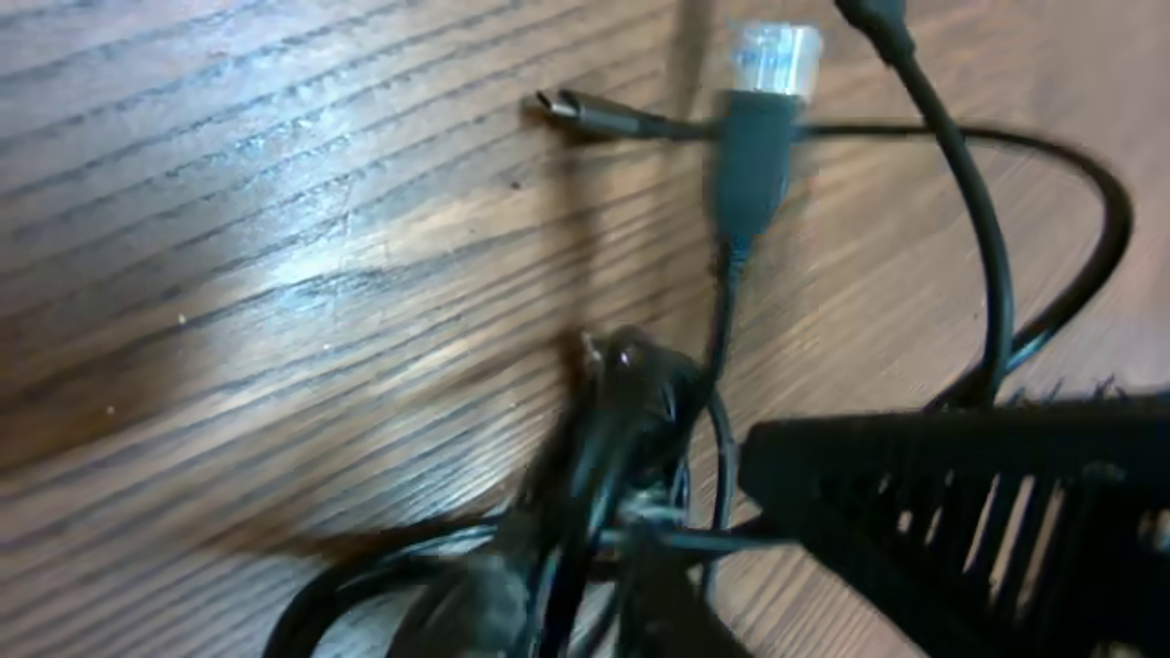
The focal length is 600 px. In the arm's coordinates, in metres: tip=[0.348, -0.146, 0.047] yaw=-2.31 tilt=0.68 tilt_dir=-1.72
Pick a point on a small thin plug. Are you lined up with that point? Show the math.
Small thin plug: pixel (585, 114)
Where the gripper would land, going straight down: (447, 448)
Offset right in the image ≈ 0.036 m
Offset up in the image ≈ 0.083 m
Image right, in the arm's axes = (cos(yaw), sin(yaw)) = (cos(-2.31), sin(-2.31)) = (-0.674, -0.739)
Image up, in the arm's axes = (-sin(yaw), cos(yaw)) = (0.739, -0.674)
Move = offset right × image right + offset up × image up = 0.036 × (-0.674, -0.739) + 0.083 × (0.739, -0.674) = (0.037, -0.083) m
Target = tip + move = (0.348, -0.146) + (0.037, -0.083) = (0.385, -0.229) m
Distance to move = √(0.037² + (-0.083)²) = 0.091 m
Lined up (within 0.02 m)? 0.091 ≥ 0.02, so no
